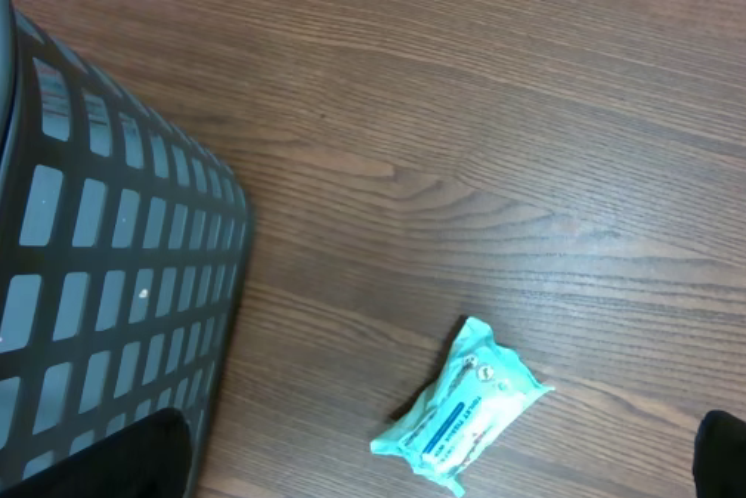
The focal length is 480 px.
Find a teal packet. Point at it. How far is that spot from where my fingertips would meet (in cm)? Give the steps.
Where the fingertips would meet: at (432, 437), depth: about 9.5 cm
Teal packet: at (485, 389), depth: about 35.6 cm
Ahead = object depth - fingertip depth = 35.6 - 9.5 = 26.1 cm
Right of the fingertips: about 3.7 cm
Down from the fingertips: about 5.7 cm
Distance = sqrt(ahead^2 + right^2 + down^2) = sqrt(26.1^2 + 3.7^2 + 5.7^2) = 27.0 cm
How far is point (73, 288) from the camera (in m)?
0.186
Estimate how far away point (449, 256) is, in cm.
39.0
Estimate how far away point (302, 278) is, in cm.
39.5
